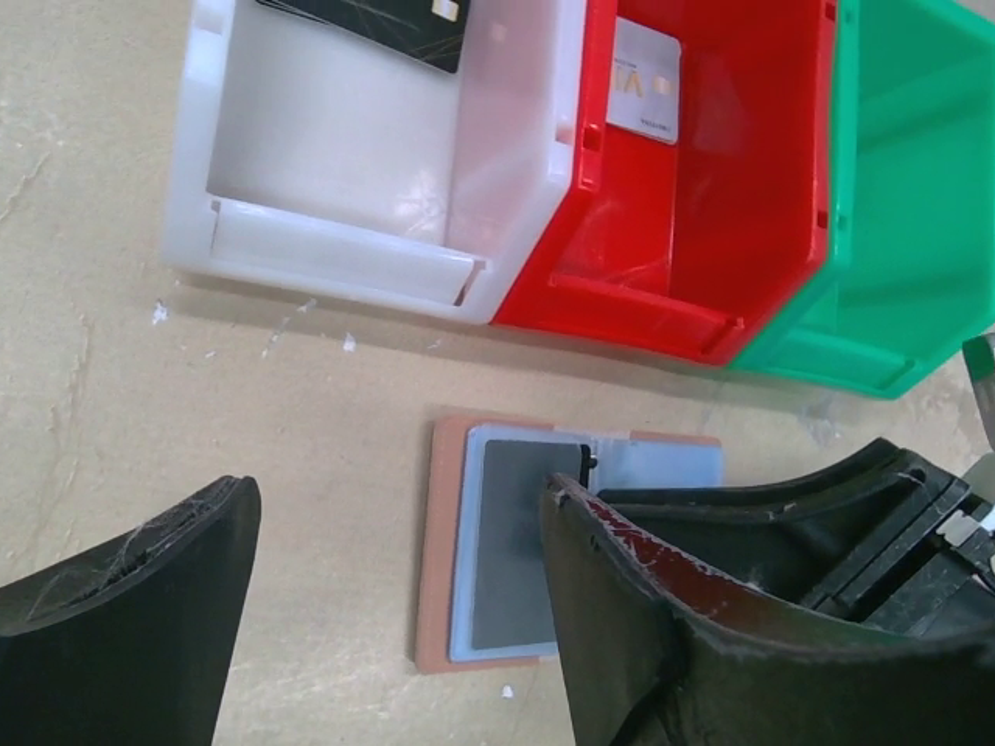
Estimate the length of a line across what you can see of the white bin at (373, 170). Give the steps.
True size ≈ 12.0 cm
Opposite edges: (177, 122), (571, 166)
Size in the image = sqrt((571 - 177)^2 + (166 - 122)^2) = 396 px
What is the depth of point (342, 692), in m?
0.26
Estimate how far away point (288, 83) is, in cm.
26.2
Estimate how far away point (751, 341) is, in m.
0.29
